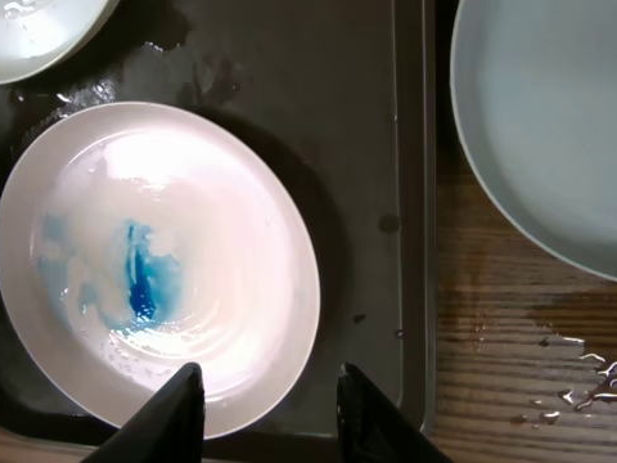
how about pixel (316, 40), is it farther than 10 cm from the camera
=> Yes
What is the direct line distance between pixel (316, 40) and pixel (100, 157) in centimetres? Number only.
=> 12.7
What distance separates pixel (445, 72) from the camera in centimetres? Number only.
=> 18.5
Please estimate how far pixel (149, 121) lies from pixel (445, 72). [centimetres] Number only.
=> 14.2
